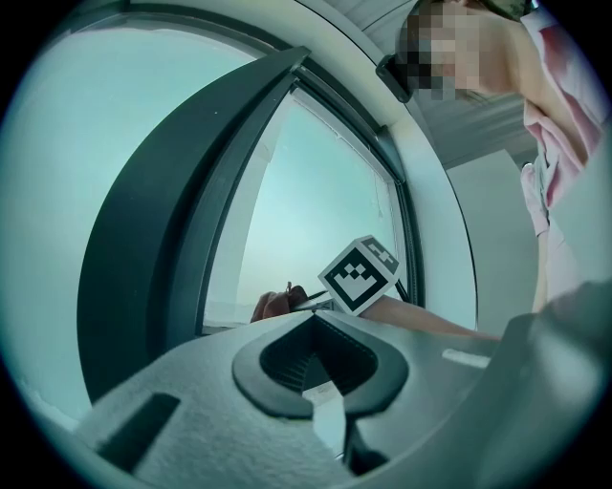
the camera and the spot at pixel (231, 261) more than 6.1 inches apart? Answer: Yep.
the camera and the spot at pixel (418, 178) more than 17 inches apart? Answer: Yep.
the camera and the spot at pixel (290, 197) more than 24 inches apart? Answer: Nope.
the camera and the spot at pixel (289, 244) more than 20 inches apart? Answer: Nope.
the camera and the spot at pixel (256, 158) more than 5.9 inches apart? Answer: Yep.
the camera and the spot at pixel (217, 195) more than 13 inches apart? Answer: Nope.
